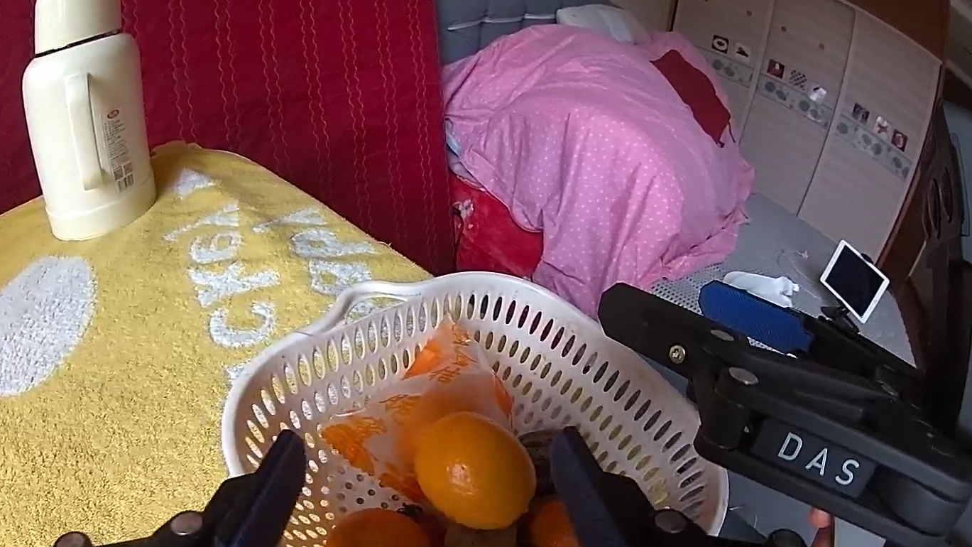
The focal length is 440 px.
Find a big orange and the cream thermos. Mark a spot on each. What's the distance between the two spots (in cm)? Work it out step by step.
Big orange: pixel (476, 472), depth ≈ 13.5 cm
Cream thermos: pixel (89, 108), depth ≈ 23.2 cm
Offset across the image ≈ 35.0 cm
Depth offset = 23.2 − 13.5 = 9.7 cm
Distance = √(offset across the image² + depth offset²) = √(35.0² + 9.7²) = 36.3 cm
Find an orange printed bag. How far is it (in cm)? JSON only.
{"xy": [432, 376], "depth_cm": 18.1}
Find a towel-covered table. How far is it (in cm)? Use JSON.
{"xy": [76, 420], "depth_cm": 18.8}
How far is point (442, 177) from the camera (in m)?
1.223
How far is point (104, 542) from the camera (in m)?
0.146
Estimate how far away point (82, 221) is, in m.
0.306
